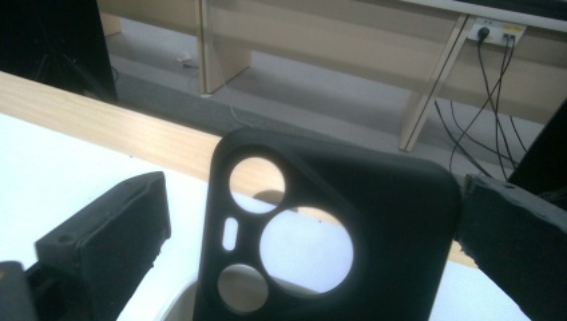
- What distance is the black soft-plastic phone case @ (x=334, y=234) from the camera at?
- 0.254m
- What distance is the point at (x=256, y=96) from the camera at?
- 1.797m
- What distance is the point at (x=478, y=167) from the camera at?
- 1.526m
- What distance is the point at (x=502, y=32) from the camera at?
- 1.101m
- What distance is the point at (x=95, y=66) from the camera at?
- 1.250m
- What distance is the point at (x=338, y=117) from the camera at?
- 1.725m
